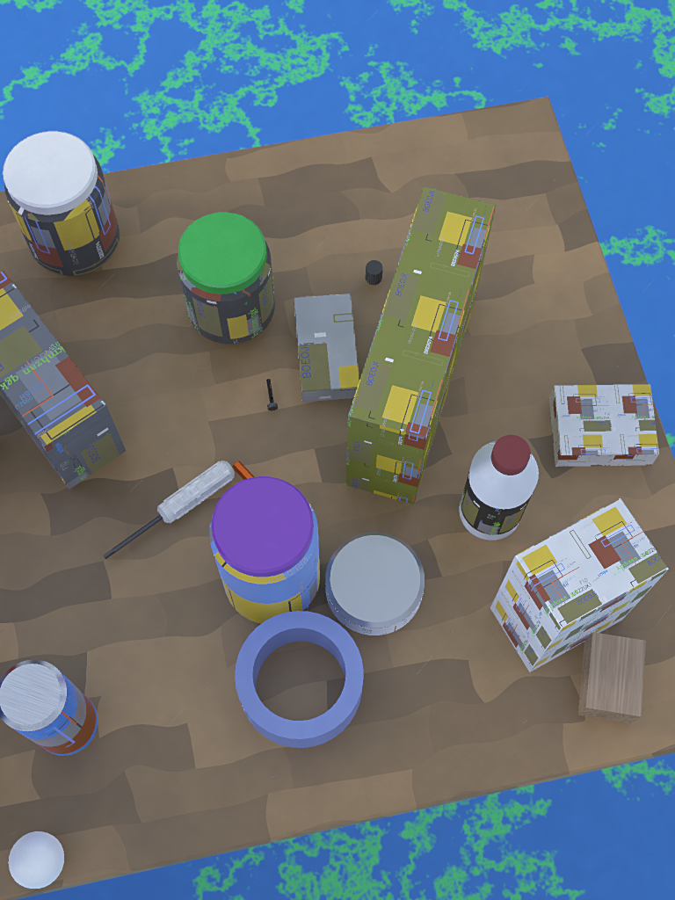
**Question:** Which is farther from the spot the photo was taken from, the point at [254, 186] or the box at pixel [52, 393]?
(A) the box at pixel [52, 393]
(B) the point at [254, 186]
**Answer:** B

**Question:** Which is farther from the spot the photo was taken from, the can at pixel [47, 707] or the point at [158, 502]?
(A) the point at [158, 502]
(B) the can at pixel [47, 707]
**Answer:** A

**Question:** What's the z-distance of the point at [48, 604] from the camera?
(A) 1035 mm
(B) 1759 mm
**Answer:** A

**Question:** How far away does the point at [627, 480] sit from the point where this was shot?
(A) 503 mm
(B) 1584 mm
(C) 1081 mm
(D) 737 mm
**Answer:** C

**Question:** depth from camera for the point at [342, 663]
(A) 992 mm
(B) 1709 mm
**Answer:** A

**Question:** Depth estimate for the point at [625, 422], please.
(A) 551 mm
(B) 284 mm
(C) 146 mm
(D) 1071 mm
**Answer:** D

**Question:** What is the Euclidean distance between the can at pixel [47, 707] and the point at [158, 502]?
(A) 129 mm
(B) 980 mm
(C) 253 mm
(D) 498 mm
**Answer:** C

